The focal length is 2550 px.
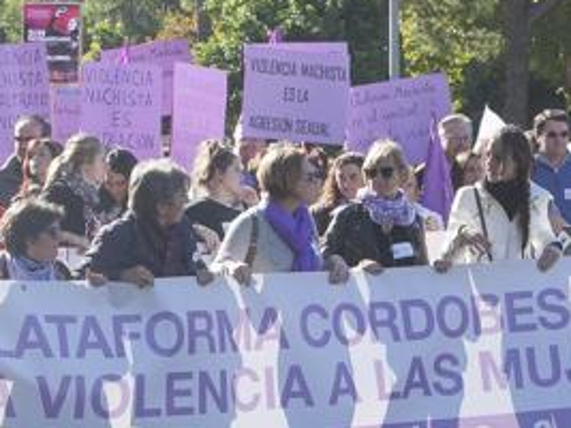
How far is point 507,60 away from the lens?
47418mm

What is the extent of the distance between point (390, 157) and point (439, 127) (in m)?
4.50

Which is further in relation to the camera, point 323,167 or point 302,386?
point 323,167

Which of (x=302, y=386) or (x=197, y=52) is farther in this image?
(x=197, y=52)

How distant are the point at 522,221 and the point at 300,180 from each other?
1.18m

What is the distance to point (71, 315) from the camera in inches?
383

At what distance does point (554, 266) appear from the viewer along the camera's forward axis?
10.5 m

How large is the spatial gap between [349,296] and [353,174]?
6.93ft

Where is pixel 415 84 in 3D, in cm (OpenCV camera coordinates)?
(88, -87, 1715)

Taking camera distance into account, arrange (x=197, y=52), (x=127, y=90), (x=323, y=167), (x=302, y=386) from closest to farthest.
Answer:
(x=302, y=386) < (x=323, y=167) < (x=127, y=90) < (x=197, y=52)

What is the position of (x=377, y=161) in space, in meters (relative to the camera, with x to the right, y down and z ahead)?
(0.39, -0.22, 10.94)

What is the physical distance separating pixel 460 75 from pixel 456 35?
11.0 feet

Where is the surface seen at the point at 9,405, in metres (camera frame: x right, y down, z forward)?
(-1.03, 0.72, 9.56)

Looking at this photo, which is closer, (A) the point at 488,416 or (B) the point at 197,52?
(A) the point at 488,416

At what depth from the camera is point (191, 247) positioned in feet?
33.5

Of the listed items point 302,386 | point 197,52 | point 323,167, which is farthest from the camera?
point 197,52

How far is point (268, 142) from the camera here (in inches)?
718

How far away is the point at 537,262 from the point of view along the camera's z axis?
34.2 feet

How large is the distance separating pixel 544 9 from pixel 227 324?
3707 centimetres

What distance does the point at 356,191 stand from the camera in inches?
482

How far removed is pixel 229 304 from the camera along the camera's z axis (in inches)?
391

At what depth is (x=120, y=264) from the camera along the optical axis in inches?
396

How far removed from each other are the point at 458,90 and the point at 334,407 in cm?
4625
